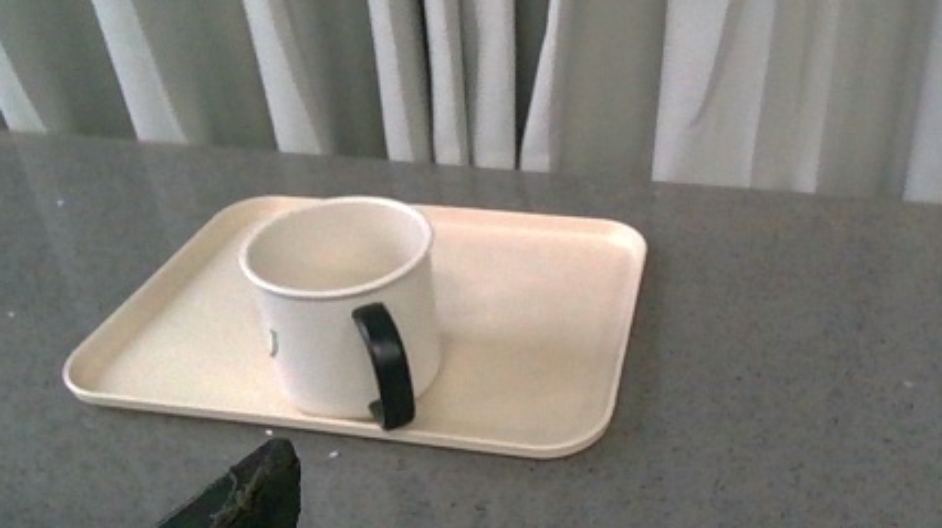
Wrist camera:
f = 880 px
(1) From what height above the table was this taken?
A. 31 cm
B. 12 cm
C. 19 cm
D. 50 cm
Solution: A
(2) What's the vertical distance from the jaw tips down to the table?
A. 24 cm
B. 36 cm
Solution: A
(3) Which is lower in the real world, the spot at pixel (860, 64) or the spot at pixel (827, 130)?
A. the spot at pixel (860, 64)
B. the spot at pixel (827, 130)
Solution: B
